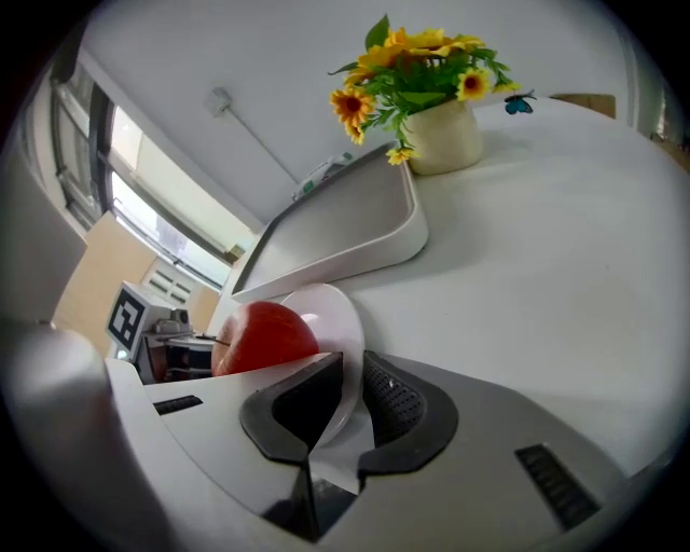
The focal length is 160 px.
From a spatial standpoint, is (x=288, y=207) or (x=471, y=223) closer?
(x=471, y=223)

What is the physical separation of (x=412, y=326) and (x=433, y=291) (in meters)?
0.029

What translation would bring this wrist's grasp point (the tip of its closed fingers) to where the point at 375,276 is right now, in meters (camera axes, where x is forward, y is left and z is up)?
(0.042, -0.031, 0.051)

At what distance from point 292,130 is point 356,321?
642 mm

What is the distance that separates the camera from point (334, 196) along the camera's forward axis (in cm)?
28.3

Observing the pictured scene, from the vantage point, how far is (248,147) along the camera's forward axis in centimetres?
46.3

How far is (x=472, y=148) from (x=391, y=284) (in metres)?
0.185

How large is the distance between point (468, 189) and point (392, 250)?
0.368 feet

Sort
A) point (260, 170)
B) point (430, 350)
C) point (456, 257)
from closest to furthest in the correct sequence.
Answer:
point (430, 350), point (456, 257), point (260, 170)

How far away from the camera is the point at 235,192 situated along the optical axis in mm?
604

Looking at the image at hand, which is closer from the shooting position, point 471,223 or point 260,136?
point 471,223

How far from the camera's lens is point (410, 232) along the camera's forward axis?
0.374 ft

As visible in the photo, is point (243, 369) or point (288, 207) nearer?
point (243, 369)

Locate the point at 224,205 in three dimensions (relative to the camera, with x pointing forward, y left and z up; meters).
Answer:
(0.631, 0.596, 0.328)

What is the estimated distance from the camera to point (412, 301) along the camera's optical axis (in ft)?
0.379

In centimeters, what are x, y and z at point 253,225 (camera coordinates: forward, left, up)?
(73.3, 48.2, 24.3)

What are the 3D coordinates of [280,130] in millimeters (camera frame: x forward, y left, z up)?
(431, 239, 496)

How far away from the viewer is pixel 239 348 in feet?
0.323

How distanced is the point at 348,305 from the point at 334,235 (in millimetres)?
109

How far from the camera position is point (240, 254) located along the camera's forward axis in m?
1.464

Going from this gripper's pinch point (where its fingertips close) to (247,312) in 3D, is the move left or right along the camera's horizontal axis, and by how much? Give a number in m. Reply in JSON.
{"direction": "left", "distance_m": 0.072}

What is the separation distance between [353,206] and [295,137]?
1.579ft

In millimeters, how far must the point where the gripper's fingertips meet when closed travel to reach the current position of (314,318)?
54

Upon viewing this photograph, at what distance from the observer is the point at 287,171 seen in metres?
0.556

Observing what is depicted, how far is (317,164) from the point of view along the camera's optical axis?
53.3cm

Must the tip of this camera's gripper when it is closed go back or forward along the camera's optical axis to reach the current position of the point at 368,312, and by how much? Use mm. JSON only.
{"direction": "forward", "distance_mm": 27}

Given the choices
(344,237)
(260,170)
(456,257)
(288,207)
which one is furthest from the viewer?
(260,170)
